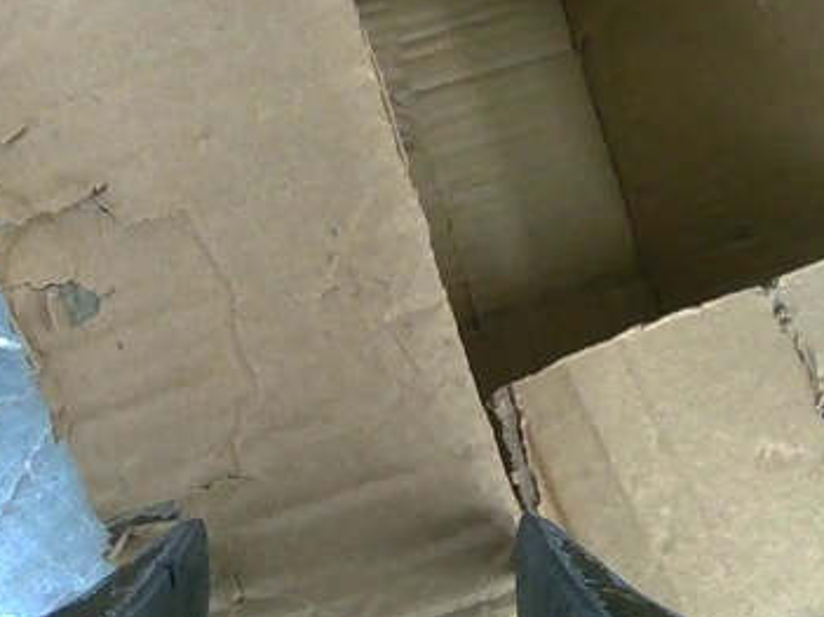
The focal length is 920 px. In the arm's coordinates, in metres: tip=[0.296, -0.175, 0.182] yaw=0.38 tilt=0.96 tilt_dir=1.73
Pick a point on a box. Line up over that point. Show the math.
Box: at (632, 137)
Going straight down, the gripper lands at: (355, 546)
Offset right in the image ≈ 0.146 m
Offset up in the image ≈ 0.134 m
Image right, in the arm's axes = (cos(yaw), sin(yaw)) = (cos(0.38), sin(0.38)) = (0.929, 0.371)
Image up, in the arm's axes = (-sin(yaw), cos(yaw)) = (-0.371, 0.929)
Move = offset right × image right + offset up × image up = 0.146 × (0.929, 0.371) + 0.134 × (-0.371, 0.929) = (0.086, 0.179) m
New position = tip + move = (0.296, -0.175) + (0.086, 0.179) = (0.382, 0.004) m
Distance to move = √(0.086² + 0.179²) = 0.199 m
Lined up to begin with (within 0.02 m)? 0.199 ≥ 0.02, so no
